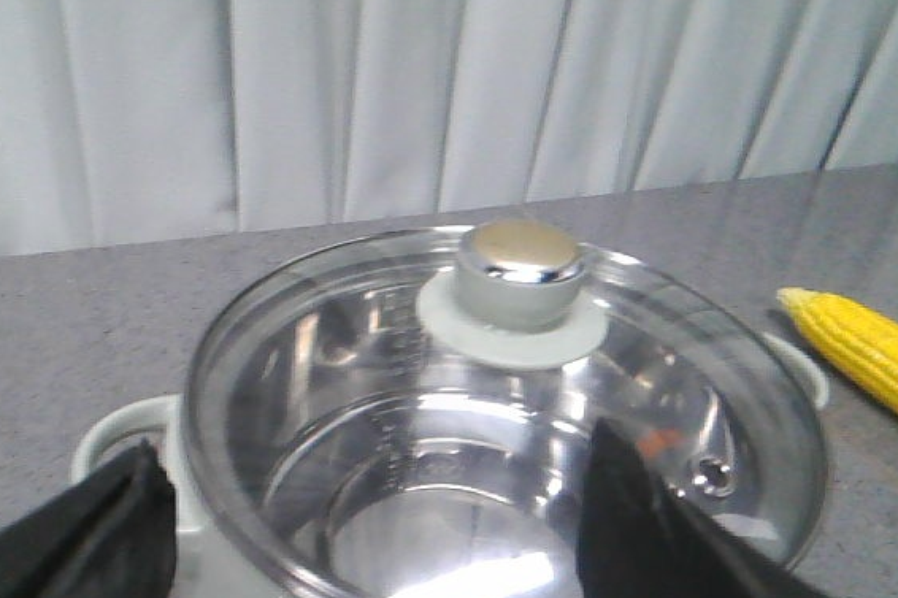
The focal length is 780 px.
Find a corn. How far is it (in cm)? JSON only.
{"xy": [859, 338], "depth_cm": 53.0}
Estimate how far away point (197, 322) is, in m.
0.563
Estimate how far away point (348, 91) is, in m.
0.642
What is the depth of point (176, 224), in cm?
65.6
